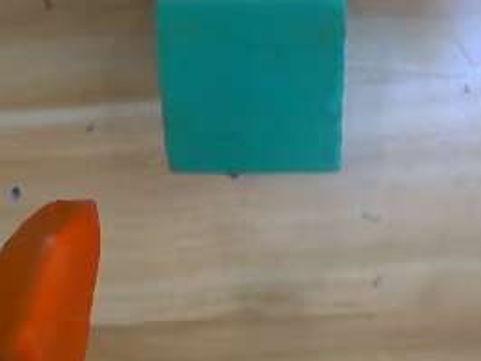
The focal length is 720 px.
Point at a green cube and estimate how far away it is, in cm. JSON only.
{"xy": [248, 68], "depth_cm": 15.3}
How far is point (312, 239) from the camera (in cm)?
22.2
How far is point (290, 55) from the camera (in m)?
0.151
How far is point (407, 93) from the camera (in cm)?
19.9
